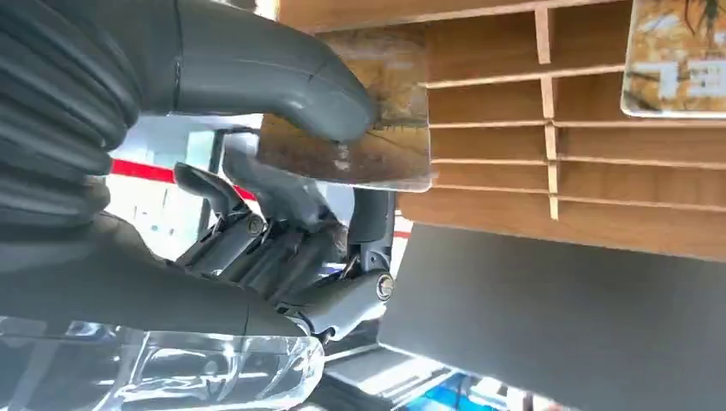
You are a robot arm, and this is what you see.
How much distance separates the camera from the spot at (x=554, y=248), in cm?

25.5 centimeters

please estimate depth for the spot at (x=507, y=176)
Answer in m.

0.194 meters

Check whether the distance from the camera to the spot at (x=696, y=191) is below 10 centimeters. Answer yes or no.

no

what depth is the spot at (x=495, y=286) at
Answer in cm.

26.8 centimeters

